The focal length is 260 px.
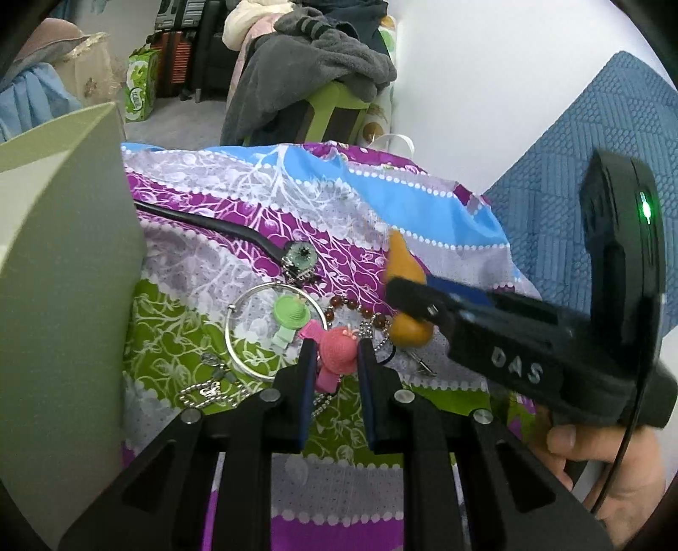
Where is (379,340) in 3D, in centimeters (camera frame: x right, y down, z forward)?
(3.2, 4.4, 18.4)

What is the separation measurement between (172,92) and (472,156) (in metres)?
1.500

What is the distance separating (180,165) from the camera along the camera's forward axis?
7.57 inches

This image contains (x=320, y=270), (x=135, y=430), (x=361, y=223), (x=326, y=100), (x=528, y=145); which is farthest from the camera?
(x=326, y=100)

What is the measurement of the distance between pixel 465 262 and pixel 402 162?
0.498 ft

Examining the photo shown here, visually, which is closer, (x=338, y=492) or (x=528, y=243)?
(x=338, y=492)

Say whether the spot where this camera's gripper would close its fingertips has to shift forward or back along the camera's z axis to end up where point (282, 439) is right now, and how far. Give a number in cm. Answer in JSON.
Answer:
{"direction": "back", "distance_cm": 6.8}

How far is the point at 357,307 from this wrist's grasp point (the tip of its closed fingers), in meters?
0.065

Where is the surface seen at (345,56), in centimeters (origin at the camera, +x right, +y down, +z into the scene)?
(2.0, -46.4, 39.3)

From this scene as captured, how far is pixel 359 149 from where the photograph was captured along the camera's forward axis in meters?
0.314

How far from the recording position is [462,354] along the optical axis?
0.270 ft

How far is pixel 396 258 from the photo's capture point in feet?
0.561

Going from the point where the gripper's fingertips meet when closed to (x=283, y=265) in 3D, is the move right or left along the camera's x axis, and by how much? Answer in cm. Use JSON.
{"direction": "left", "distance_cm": 3.6}

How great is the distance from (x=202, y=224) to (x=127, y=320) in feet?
0.285

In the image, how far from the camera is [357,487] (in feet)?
0.382

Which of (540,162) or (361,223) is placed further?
(540,162)

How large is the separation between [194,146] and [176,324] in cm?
101.5

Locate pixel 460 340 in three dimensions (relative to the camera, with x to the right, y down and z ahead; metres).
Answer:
(0.044, 0.022, 0.083)

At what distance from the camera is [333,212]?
0.766ft

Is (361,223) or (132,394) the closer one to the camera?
(132,394)

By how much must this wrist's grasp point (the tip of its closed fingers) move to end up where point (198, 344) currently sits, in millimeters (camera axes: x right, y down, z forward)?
(-79, 3, 2)

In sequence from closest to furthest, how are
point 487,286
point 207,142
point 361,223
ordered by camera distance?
point 361,223, point 487,286, point 207,142

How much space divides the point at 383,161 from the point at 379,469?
1.067ft

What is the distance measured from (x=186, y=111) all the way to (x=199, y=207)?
127.0cm

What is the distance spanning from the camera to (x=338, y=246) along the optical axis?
218 millimetres

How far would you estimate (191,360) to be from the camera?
12.6cm

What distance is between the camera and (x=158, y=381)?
0.107 meters
